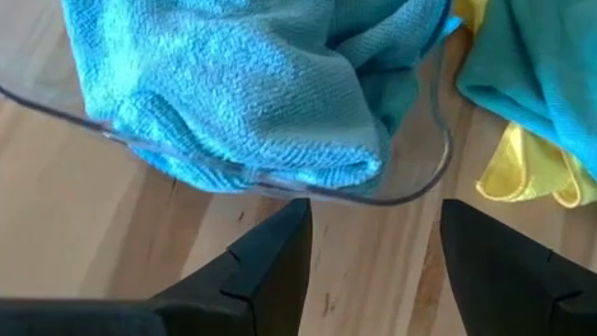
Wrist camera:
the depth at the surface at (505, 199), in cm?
Approx. 24.8 cm.

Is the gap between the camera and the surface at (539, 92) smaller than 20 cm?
No.

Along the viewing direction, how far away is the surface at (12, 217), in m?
Approx. 0.226 m.

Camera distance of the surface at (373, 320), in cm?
Approx. 24.0 cm.

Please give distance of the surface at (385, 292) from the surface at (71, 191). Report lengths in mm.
Approx. 182 mm.

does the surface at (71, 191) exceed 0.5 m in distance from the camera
No.

